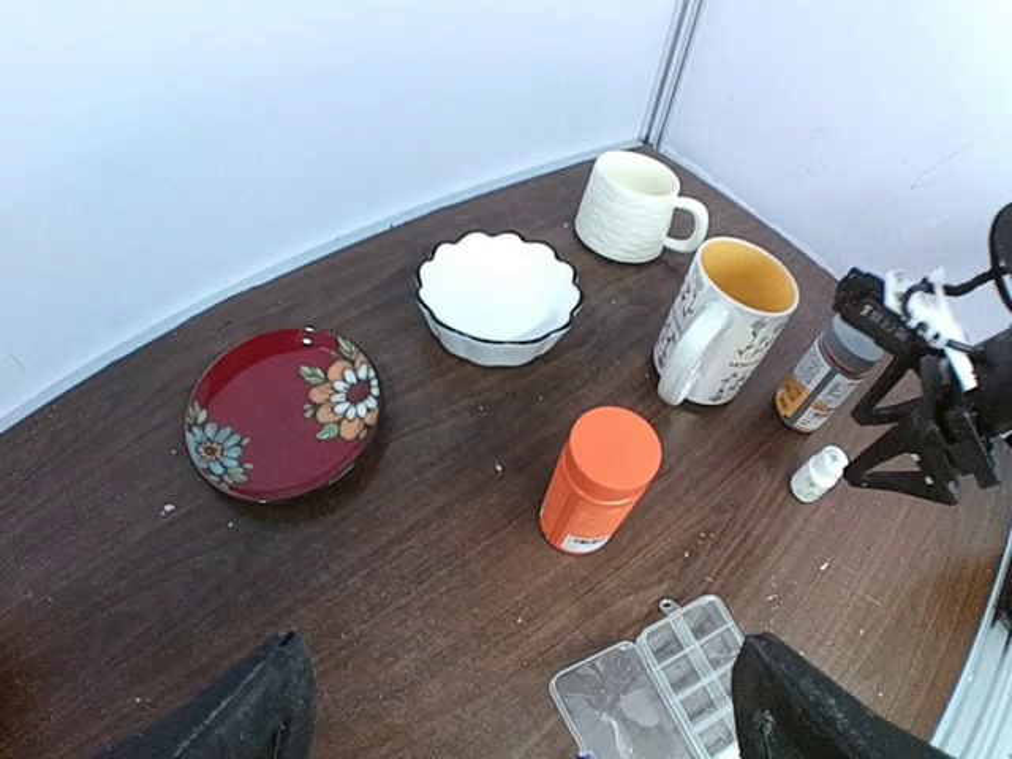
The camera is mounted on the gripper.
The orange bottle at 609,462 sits 27.6 cm from the camera.
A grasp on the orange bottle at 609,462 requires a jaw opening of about 4.8 cm.
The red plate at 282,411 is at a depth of 38.1 cm.
